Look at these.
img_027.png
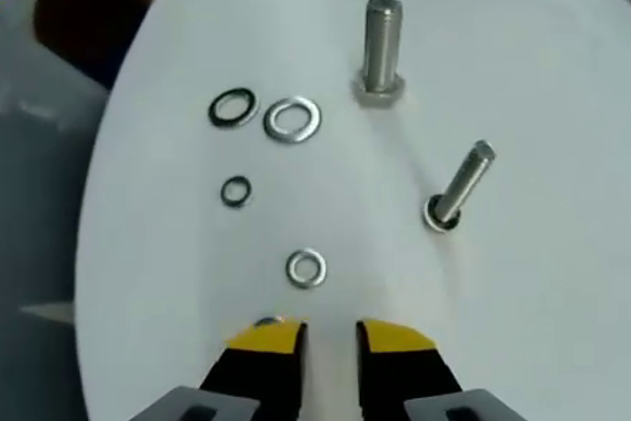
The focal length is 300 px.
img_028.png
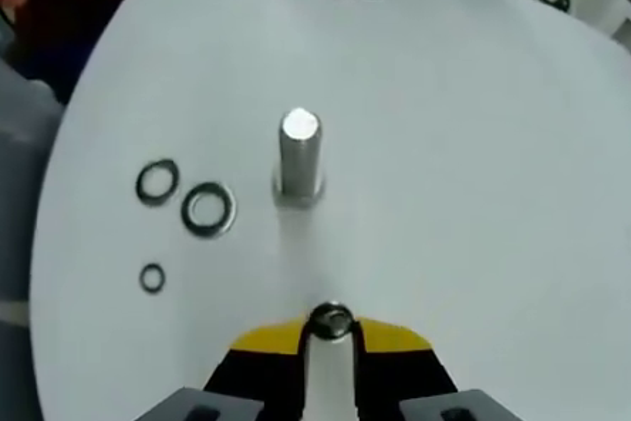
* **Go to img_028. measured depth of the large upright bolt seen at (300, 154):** 13.8 centimeters
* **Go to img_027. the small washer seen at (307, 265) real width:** 1.9 centimeters
